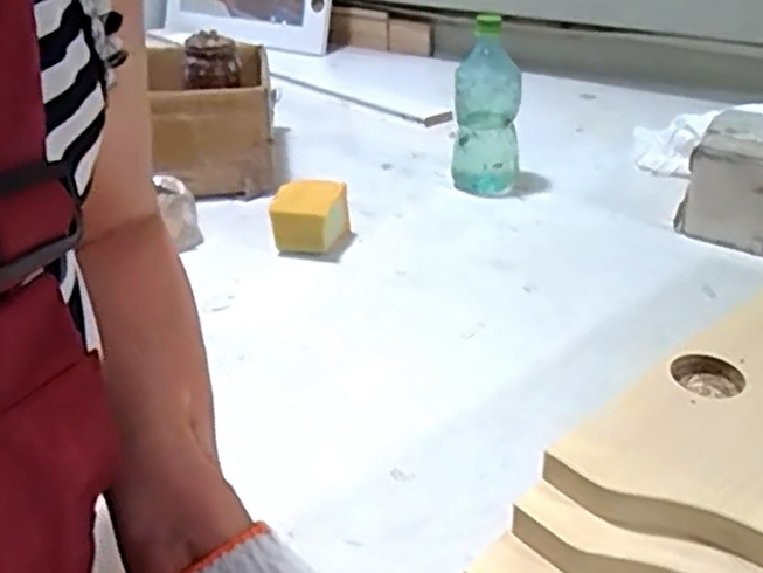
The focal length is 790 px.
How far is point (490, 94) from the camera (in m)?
0.860
